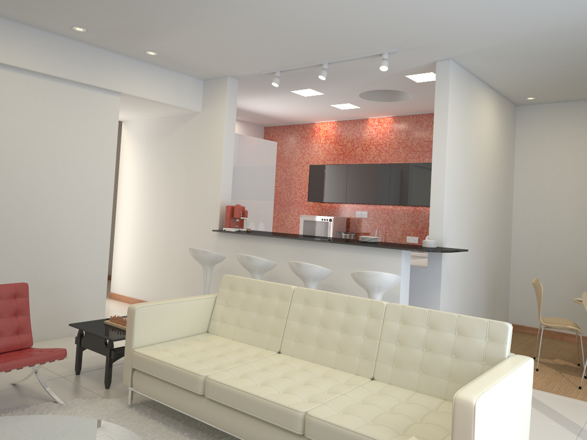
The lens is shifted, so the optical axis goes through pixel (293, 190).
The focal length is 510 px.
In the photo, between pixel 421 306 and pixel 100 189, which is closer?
pixel 421 306

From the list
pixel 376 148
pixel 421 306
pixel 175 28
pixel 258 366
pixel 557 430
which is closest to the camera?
pixel 258 366

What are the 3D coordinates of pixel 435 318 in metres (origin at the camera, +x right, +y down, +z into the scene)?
(0.88, 0.80, 3.14)

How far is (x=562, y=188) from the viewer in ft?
22.4

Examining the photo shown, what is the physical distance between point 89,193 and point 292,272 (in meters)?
2.44

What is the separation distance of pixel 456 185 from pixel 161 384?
364 centimetres

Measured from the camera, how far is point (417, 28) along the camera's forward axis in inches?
180

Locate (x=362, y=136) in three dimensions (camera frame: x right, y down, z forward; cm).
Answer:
(120, -94, 885)

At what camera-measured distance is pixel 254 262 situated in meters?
5.32

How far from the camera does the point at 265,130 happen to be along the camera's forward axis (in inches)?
405

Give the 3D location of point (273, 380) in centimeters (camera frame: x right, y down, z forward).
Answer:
(-12, 118, 315)

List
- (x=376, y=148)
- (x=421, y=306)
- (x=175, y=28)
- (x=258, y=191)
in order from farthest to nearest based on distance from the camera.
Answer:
(x=376, y=148) → (x=258, y=191) → (x=421, y=306) → (x=175, y=28)

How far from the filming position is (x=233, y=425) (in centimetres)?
299

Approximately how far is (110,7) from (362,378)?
3.68 m

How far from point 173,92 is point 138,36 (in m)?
1.28

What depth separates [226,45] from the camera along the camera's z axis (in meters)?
5.33

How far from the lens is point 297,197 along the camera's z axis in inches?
380

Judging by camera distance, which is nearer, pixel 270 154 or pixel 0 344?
pixel 0 344

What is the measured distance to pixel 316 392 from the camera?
9.77 feet

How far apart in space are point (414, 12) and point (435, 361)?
2.76 m

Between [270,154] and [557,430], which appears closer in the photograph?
[557,430]

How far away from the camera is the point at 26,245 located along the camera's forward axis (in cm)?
515

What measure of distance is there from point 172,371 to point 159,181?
430 centimetres
